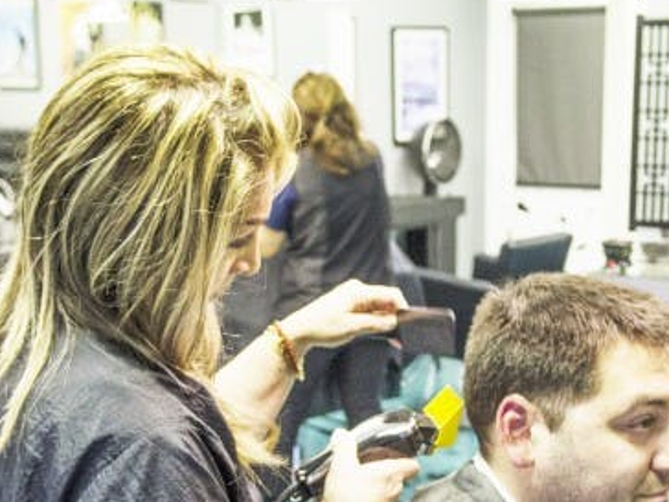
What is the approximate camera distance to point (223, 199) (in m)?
1.11

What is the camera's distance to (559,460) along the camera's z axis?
57.4 inches

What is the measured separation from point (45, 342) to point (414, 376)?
4330mm

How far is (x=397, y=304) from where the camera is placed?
5.08 feet

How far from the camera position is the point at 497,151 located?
304 inches

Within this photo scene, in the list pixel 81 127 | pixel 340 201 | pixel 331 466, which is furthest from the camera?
pixel 340 201

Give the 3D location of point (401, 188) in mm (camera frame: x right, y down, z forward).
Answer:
(354, -322, 7254)

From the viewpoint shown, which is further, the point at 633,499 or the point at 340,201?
the point at 340,201

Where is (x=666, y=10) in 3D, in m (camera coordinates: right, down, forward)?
(1.13, -0.82, 4.75)

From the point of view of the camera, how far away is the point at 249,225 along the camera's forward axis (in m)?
1.18

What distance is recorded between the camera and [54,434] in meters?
1.05

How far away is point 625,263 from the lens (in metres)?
4.11

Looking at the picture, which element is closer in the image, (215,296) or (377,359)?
(215,296)

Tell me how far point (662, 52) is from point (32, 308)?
371 cm

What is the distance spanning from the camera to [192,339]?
3.69ft

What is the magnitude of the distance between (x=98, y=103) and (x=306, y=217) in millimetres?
2815

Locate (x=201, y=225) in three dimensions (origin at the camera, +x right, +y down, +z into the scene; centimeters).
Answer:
(-11, -2, 110)

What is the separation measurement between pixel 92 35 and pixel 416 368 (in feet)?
5.90

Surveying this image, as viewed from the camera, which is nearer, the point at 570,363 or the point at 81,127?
the point at 81,127

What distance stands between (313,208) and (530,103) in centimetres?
402

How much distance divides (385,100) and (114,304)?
6.02 meters

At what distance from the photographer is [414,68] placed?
7.23 meters

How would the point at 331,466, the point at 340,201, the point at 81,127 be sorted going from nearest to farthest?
the point at 81,127
the point at 331,466
the point at 340,201
